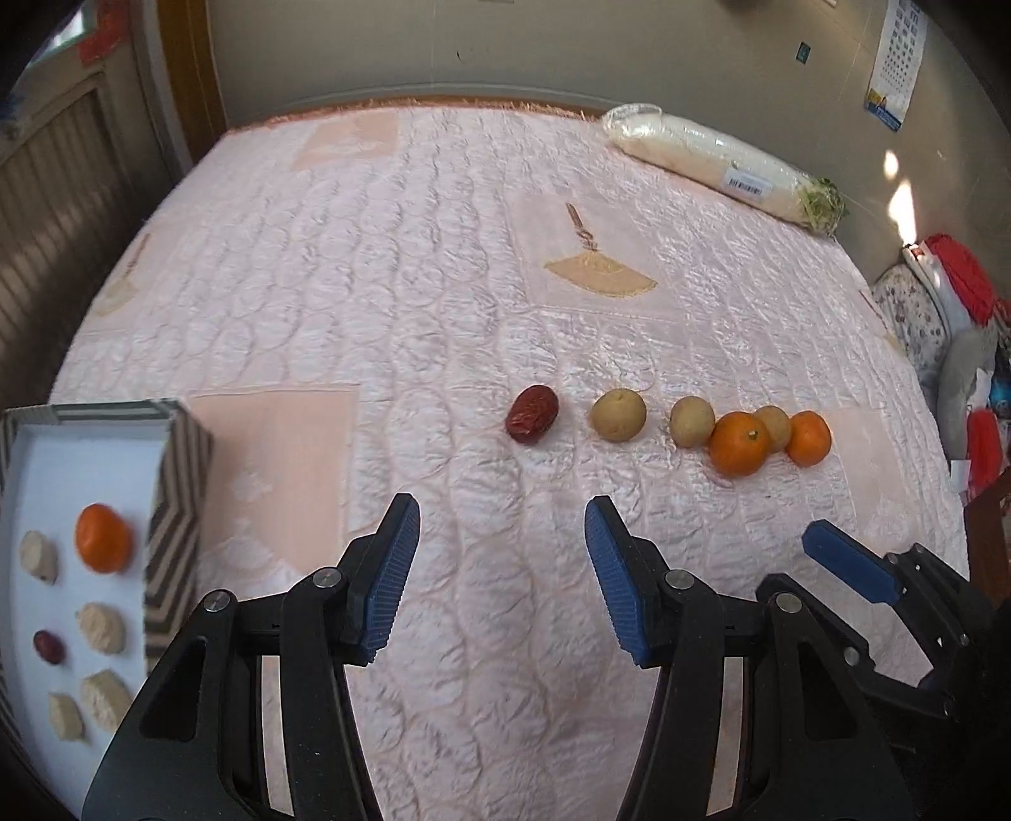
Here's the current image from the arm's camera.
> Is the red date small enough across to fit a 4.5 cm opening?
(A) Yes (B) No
A
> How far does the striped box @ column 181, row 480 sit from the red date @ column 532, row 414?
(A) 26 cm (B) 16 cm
B
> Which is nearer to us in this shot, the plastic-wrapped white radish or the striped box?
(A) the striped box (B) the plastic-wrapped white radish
A
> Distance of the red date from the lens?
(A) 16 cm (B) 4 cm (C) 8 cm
A
